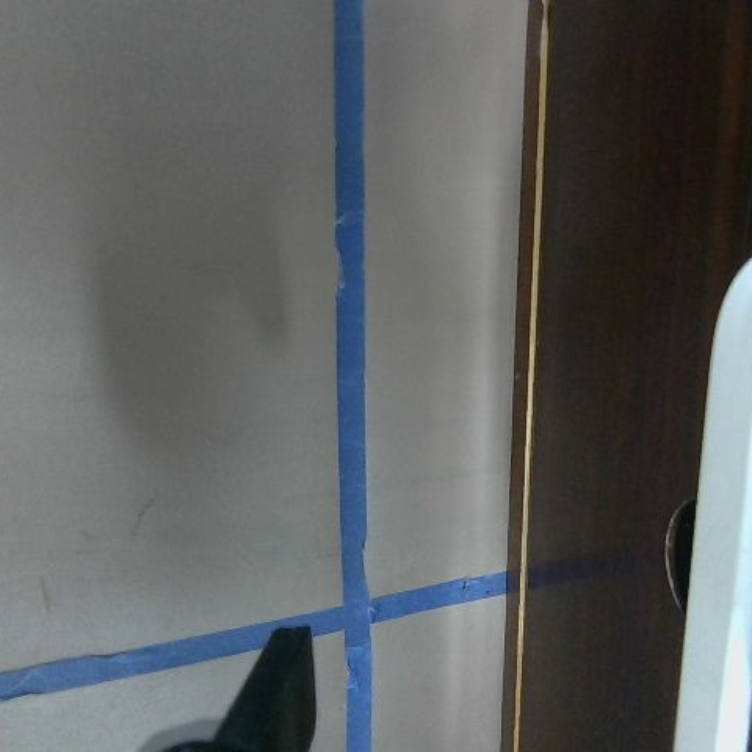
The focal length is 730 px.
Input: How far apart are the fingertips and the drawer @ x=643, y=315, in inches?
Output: Close to 3.8 inches.
